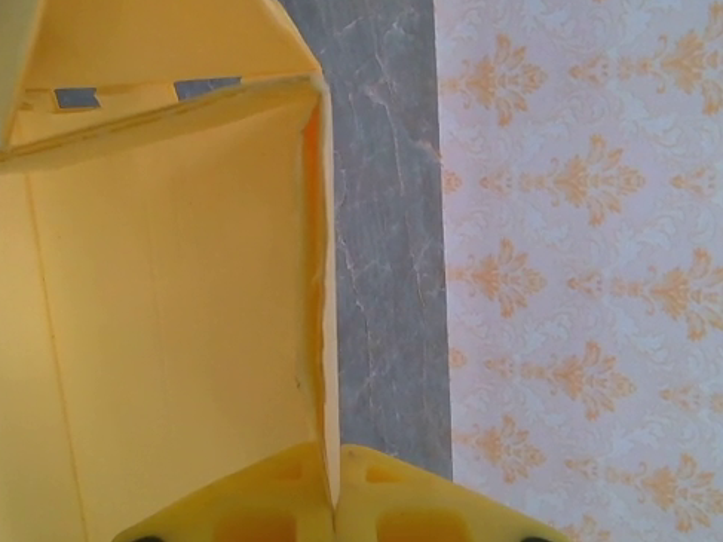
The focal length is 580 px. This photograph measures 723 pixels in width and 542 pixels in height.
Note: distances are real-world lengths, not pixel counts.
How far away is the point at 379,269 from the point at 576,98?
0.17m

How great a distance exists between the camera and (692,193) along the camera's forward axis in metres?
0.36

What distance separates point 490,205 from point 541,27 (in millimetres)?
124

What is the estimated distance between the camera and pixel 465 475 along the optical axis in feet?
1.65

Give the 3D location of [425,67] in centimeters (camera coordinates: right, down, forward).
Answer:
(4.2, -13.4, 38.1)

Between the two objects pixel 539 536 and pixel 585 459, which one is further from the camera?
pixel 585 459

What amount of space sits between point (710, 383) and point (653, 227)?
0.11 metres

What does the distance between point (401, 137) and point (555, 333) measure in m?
0.19

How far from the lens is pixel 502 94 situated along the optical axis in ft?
1.32

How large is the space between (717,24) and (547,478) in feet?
1.10

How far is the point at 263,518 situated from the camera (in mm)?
72

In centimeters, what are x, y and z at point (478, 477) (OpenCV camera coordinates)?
(9.8, 17.4, 49.6)

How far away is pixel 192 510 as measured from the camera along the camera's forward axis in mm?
70

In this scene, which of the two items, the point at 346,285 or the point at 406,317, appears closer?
the point at 346,285

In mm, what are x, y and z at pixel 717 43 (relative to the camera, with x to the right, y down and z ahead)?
(203, -130, 332)

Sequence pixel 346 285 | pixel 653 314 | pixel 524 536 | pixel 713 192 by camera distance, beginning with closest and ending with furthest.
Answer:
1. pixel 524 536
2. pixel 346 285
3. pixel 713 192
4. pixel 653 314

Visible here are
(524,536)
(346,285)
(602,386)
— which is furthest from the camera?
(602,386)

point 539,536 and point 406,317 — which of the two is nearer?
point 539,536

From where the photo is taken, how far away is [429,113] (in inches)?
15.36

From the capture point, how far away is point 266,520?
0.236 ft

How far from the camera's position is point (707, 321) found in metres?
0.38

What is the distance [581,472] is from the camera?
1.468 ft

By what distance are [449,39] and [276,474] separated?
0.39 m
